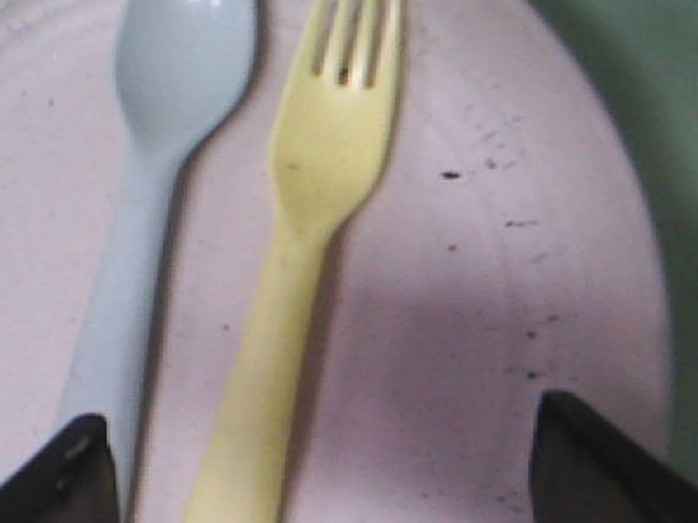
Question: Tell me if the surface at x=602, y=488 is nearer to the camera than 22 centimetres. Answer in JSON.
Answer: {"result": true}

